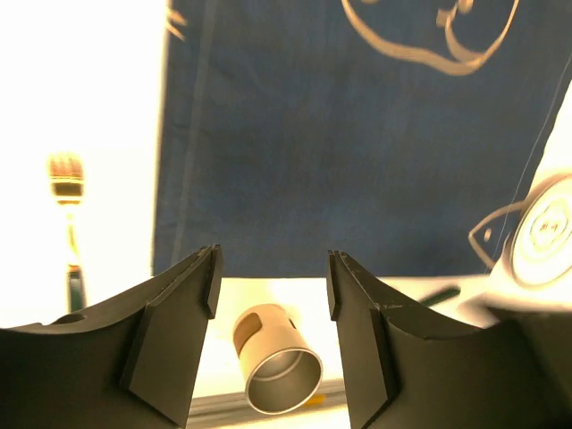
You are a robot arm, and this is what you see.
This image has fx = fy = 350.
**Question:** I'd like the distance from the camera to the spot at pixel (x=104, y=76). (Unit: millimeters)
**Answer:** It's about 264 millimetres away.

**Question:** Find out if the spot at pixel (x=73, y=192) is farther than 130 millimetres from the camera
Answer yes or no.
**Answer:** yes

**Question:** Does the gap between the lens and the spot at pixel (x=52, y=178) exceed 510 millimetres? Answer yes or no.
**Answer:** no

